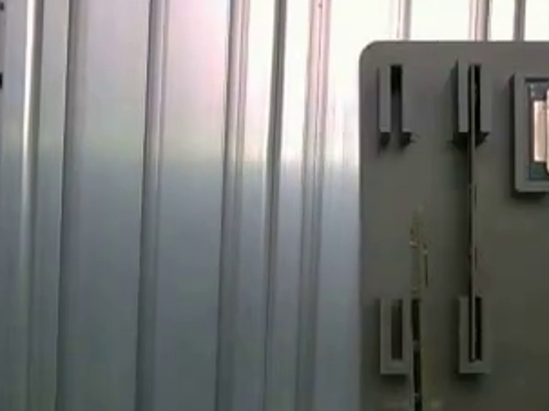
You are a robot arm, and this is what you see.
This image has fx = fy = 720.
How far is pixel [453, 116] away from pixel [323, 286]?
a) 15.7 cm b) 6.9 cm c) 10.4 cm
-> c
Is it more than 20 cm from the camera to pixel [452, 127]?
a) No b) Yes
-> b
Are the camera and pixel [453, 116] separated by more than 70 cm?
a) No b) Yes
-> a
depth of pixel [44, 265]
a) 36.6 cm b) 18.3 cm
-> a
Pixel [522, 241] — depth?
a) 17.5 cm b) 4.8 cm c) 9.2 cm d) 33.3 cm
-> d
